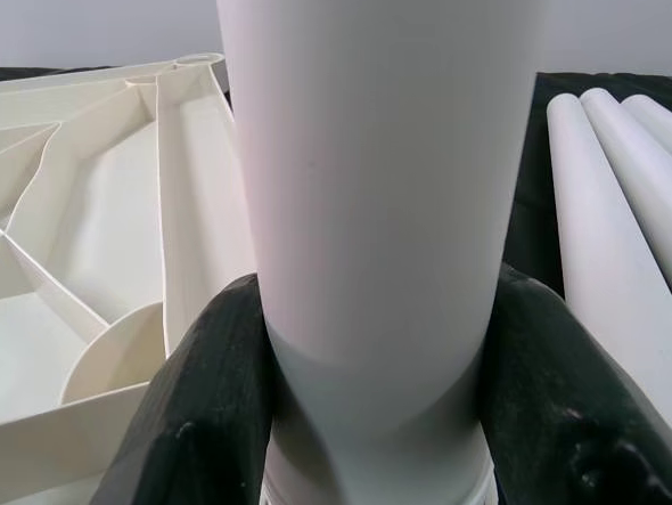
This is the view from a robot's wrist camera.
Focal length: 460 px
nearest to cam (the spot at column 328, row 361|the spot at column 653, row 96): The spot at column 328, row 361
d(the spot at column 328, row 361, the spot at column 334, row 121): 3.2 centimeters
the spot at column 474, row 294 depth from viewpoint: 6.3 centimeters
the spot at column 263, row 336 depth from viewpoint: 7.0 centimeters
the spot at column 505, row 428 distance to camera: 6.8 centimeters
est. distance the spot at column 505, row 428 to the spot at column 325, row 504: 3.4 centimeters
